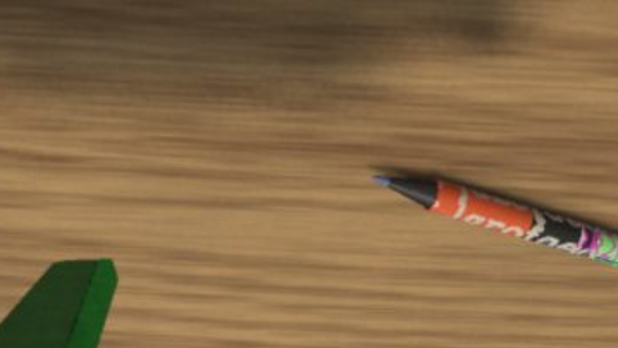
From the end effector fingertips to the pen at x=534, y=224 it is 3.5 in.
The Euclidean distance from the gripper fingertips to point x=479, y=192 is 3.1 in.
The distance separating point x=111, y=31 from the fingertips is 3.5 in.
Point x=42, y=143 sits 4.3 in from the gripper's fingertips.
